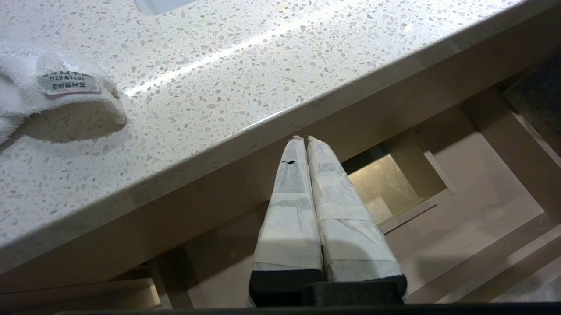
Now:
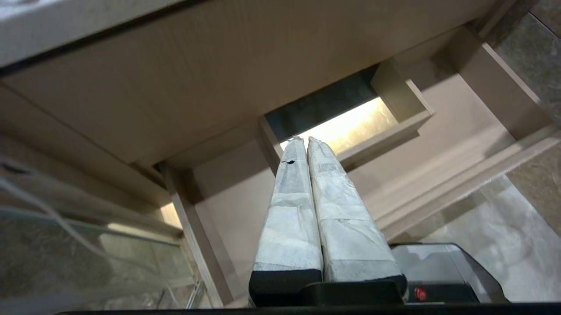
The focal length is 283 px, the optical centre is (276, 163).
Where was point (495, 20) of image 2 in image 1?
[524, 79]
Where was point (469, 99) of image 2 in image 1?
[492, 162]
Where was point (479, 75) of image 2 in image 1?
[505, 138]
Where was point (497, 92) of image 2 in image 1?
[526, 159]
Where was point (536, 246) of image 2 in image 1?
out of view
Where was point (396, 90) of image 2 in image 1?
[412, 162]
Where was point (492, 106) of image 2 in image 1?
[520, 172]
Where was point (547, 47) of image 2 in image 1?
out of view
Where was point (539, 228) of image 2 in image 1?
out of view
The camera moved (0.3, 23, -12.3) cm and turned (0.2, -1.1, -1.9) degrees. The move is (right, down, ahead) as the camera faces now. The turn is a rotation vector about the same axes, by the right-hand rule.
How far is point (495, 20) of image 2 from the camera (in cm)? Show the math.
Match in image 1: (524, 79)
Lens distortion: too large to triangulate
Depth by eye ≈ 80.8 cm
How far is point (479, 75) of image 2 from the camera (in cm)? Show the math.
Match in image 1: (505, 138)
Lens distortion: too large to triangulate
Depth by eye ≈ 85.6 cm
